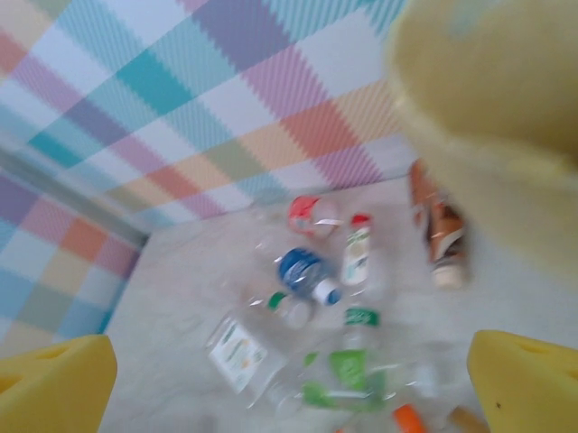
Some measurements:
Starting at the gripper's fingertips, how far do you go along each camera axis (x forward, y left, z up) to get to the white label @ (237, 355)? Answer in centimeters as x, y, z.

37.9, 6.4, -14.9

